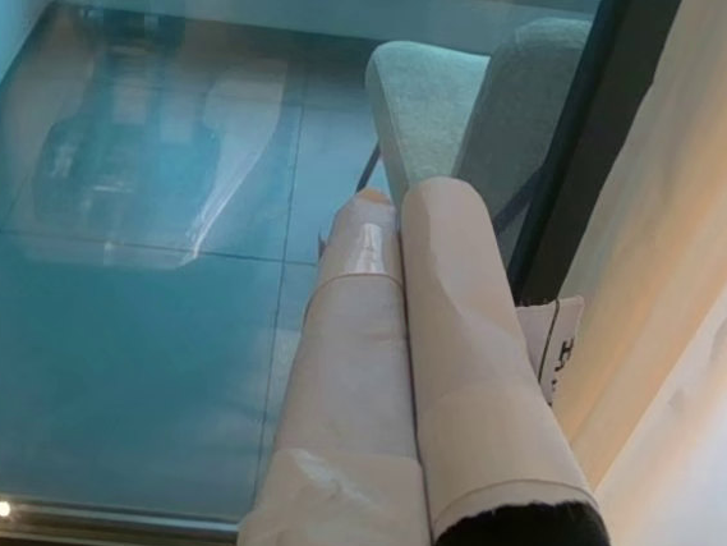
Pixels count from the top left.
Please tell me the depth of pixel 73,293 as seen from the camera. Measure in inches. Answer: 34.5 in.
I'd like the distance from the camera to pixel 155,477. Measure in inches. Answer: 42.6 in.
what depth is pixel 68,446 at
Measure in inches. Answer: 41.2 in.
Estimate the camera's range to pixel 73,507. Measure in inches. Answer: 44.1 in.
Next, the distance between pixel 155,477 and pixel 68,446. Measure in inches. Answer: 4.7 in.
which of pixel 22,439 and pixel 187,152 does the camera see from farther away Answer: Pixel 22,439.
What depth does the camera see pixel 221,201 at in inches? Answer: 31.3 in.
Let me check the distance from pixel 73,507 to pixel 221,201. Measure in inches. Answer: 22.6 in.
